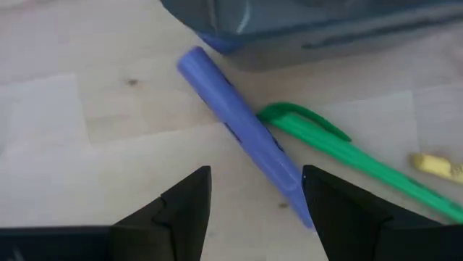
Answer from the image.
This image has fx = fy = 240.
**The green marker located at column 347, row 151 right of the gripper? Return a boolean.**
True

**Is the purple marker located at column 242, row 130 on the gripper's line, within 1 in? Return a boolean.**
True

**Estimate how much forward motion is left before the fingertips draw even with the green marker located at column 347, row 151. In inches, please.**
1.2

